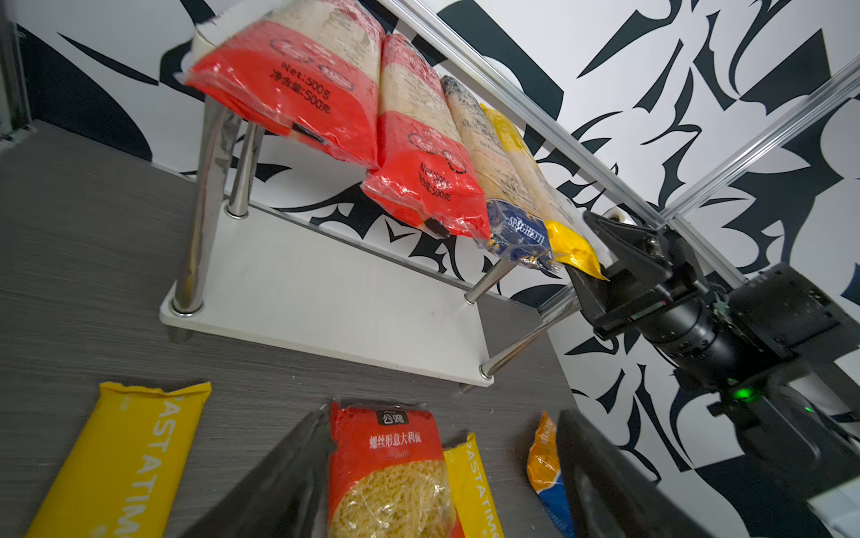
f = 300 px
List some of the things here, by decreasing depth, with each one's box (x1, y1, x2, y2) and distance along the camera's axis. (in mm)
- orange and blue bag: [527, 412, 576, 538]; 517 mm
- yellow pasta bag: [444, 433, 504, 538]; 448 mm
- white shelf rack: [160, 0, 860, 389]; 408 mm
- red pasta bag: [328, 402, 456, 538]; 377 mm
- yellow pasta bag: [26, 382, 211, 538]; 262 mm
- blue spaghetti bag: [441, 76, 554, 271]; 211 mm
- red pasta bag: [361, 35, 490, 239]; 176 mm
- red pasta bag: [187, 0, 385, 168]; 159 mm

